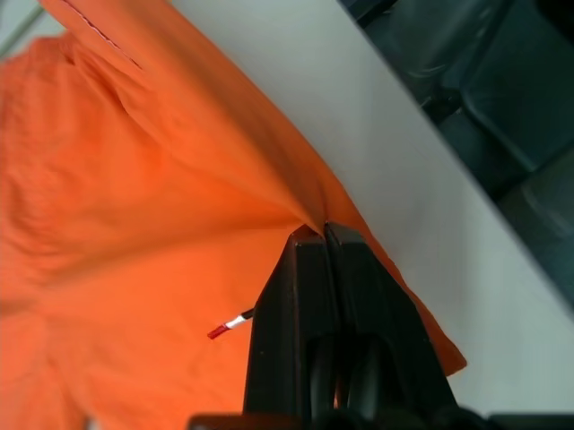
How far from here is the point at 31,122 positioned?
0.242m

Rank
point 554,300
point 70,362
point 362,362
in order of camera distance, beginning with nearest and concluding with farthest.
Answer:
point 362,362 < point 554,300 < point 70,362

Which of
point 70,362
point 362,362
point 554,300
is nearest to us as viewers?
point 362,362

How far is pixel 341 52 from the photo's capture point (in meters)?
0.189

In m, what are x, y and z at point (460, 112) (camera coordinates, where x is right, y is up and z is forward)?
(0.330, 0.193, 0.647)

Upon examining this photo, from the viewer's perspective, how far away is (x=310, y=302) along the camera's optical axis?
0.209 ft

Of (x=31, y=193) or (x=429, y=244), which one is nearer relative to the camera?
(x=429, y=244)

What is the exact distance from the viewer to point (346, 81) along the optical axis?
18.8 centimetres

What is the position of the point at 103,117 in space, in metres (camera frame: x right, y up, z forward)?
(-0.110, 0.060, 0.213)

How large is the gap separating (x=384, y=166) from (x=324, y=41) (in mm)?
79

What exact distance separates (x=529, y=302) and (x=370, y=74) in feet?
0.428

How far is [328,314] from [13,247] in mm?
261

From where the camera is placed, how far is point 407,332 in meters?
0.061

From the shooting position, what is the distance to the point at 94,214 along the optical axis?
0.212 metres

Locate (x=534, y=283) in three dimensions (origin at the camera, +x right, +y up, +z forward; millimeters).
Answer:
(106, -29, 145)

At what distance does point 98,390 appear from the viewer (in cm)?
20.2

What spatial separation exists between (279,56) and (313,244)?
16.1cm

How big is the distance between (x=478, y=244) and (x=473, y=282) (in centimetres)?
1.8

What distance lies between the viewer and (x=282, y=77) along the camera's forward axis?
0.662 feet

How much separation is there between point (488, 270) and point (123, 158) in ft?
0.658

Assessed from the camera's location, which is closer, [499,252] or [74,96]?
[499,252]

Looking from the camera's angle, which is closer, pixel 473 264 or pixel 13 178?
pixel 473 264

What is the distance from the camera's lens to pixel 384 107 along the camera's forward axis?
17.8cm
